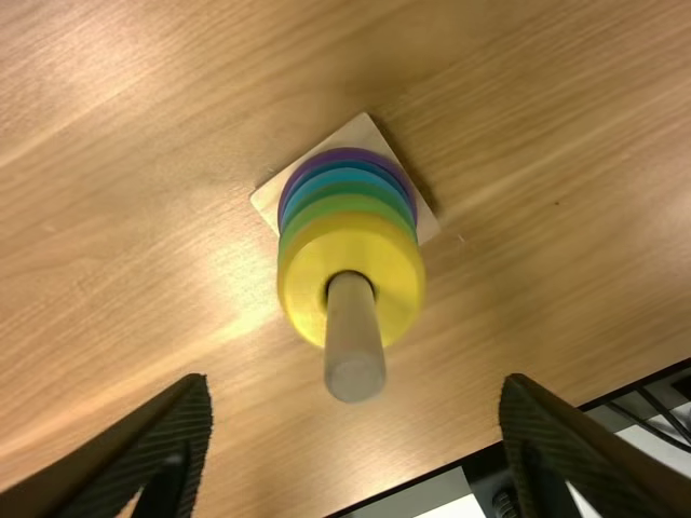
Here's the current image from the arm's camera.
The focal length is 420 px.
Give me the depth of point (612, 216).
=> around 27.5 centimetres
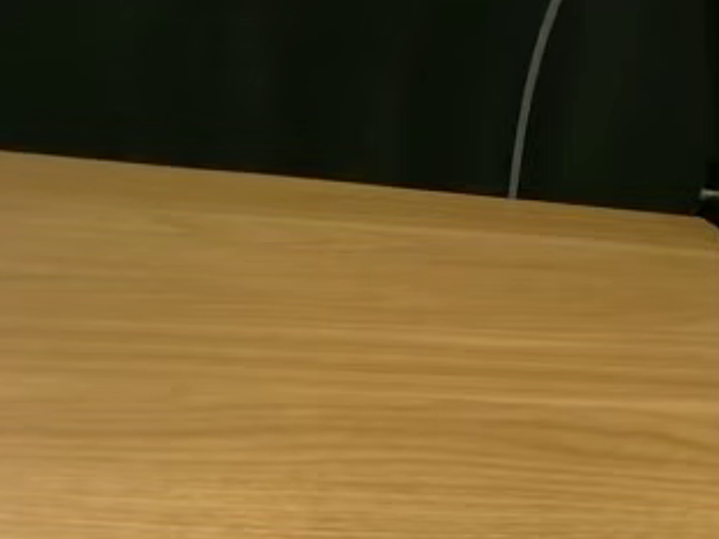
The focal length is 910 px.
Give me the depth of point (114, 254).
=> around 49.8 centimetres
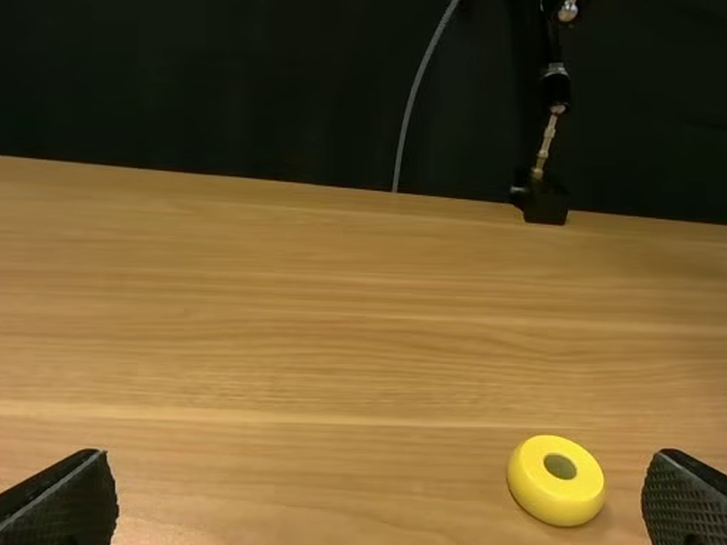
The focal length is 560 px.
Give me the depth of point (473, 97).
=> around 63.8 centimetres
